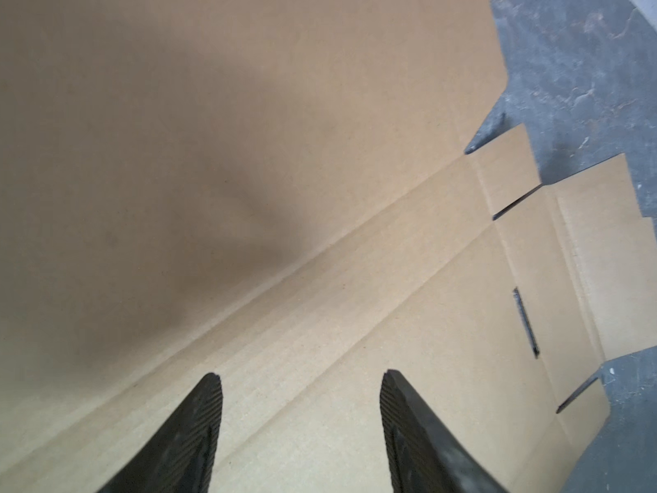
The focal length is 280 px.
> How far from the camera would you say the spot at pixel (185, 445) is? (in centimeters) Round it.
7 centimeters or so.
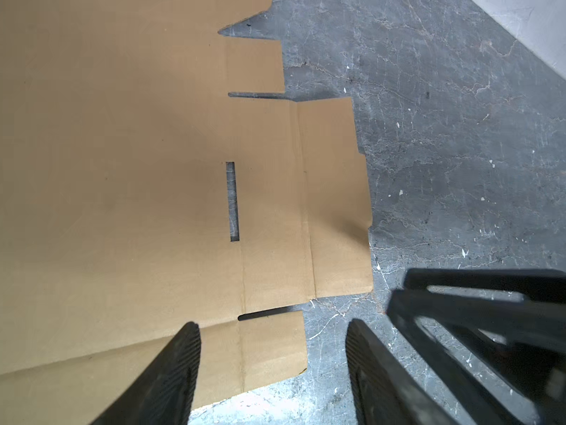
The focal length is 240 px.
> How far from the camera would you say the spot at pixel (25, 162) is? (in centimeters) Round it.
14 centimeters or so.
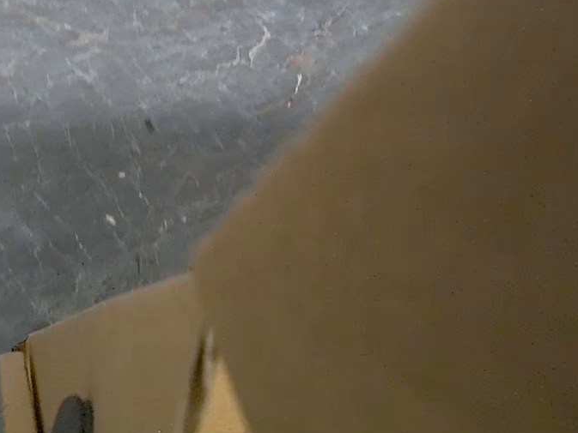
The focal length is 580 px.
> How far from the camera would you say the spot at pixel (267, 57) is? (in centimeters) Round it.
38 centimeters or so.
